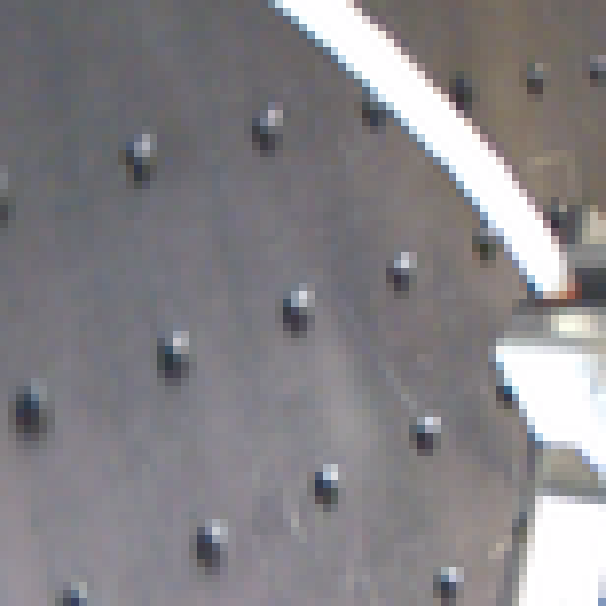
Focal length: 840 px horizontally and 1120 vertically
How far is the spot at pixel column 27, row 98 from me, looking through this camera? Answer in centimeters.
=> ~12 centimeters
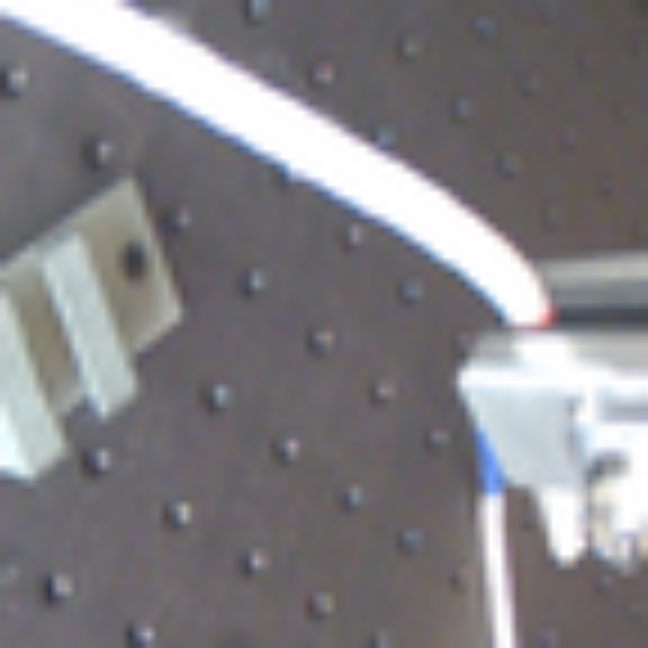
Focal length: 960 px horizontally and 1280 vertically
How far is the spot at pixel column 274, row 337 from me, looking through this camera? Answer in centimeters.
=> ~25 centimeters
